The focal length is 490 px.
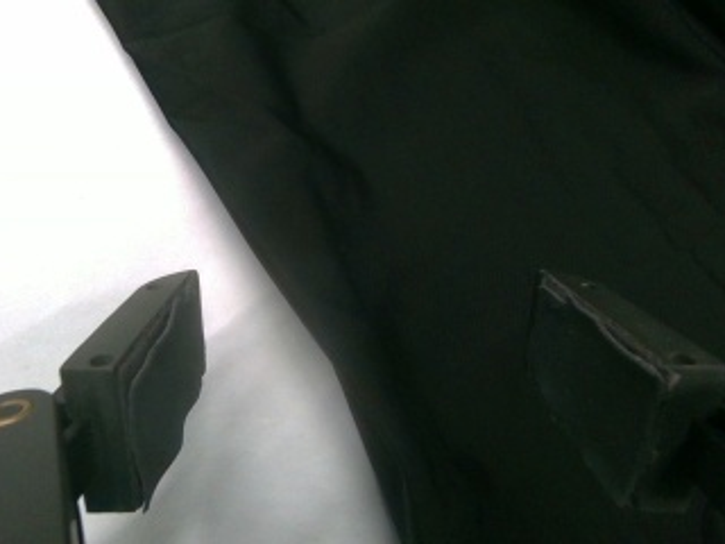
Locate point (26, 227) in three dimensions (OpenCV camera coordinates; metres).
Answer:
(-0.093, -0.012, 0.127)

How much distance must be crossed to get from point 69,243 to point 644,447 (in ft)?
0.446

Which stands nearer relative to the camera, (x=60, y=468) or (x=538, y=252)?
(x=60, y=468)

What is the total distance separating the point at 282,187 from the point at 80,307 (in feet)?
0.205

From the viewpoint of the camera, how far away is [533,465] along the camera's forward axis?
117 millimetres

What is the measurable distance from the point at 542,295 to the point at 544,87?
12.3 cm

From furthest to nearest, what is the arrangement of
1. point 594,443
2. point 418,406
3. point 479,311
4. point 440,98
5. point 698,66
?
1. point 698,66
2. point 440,98
3. point 479,311
4. point 418,406
5. point 594,443

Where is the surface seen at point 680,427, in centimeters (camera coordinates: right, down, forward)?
(4.2, 2.1, 7.0)

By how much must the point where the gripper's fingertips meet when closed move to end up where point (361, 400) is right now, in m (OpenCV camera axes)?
(0.000, 0.025, 0.012)

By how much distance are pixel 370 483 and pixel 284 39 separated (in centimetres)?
14.3

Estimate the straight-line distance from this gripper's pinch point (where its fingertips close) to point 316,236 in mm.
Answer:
32

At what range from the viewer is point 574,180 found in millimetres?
176

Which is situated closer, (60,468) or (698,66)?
(60,468)

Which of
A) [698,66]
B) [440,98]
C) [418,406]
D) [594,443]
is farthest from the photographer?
[698,66]

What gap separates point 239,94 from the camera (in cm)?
14.8

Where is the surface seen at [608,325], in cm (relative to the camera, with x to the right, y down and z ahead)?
(3.8, 0.8, 8.0)

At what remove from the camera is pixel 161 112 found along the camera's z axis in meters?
0.146

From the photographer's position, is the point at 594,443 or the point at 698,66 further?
the point at 698,66

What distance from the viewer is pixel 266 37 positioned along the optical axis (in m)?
0.165

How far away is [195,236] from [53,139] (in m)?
0.053

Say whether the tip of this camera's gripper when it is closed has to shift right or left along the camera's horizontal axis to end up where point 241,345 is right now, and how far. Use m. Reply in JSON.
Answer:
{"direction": "left", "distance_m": 0.031}

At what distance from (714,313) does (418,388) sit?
111 mm

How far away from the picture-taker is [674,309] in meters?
0.166

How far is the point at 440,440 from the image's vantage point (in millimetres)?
114

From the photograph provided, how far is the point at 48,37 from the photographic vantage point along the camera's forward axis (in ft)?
0.491

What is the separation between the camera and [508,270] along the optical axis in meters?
0.151

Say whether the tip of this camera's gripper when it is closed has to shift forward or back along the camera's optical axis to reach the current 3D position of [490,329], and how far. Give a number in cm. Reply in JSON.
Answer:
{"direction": "forward", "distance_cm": 2.3}
